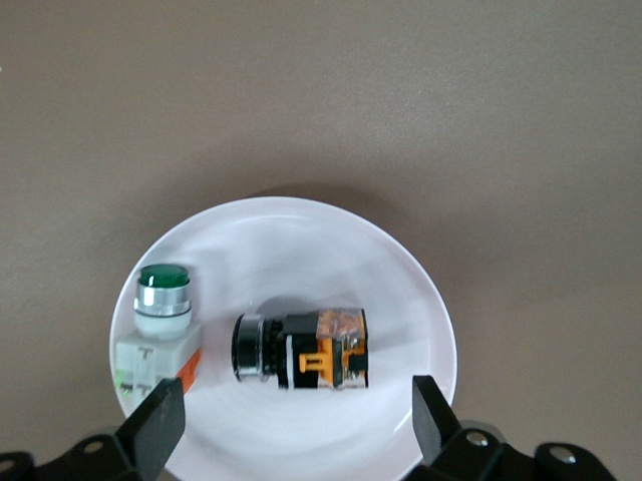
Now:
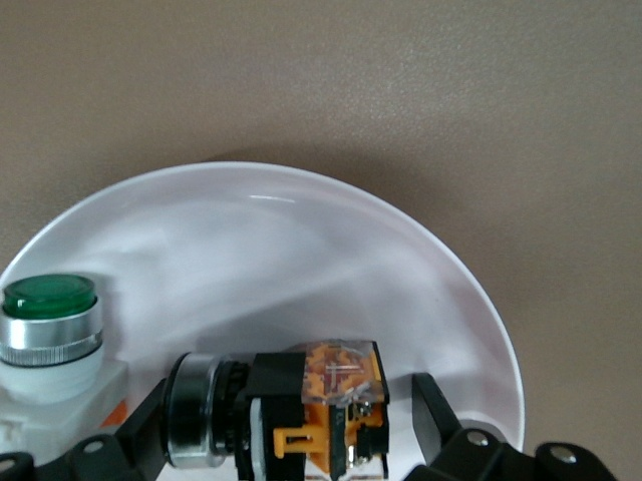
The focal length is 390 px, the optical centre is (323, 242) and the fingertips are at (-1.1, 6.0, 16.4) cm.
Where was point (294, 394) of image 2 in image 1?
[311, 332]
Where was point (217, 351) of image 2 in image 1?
[262, 313]
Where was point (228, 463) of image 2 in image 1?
[271, 379]
